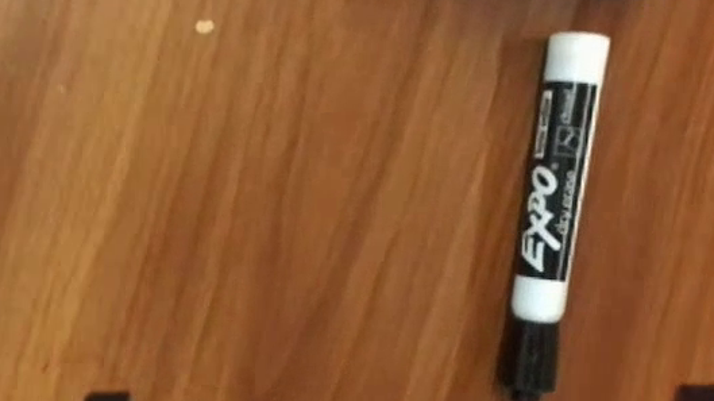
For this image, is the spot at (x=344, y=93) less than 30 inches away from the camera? Yes
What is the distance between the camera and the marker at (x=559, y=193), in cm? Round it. Close to 33 centimetres.
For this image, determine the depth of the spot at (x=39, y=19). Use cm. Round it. The spot at (x=39, y=19) sits about 29 centimetres away.
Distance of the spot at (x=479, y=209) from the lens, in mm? The camera is 332 millimetres from the spot at (x=479, y=209).
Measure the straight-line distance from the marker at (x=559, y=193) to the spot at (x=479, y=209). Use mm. The distance is about 25 millimetres.
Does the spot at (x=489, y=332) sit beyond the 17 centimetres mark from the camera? Yes
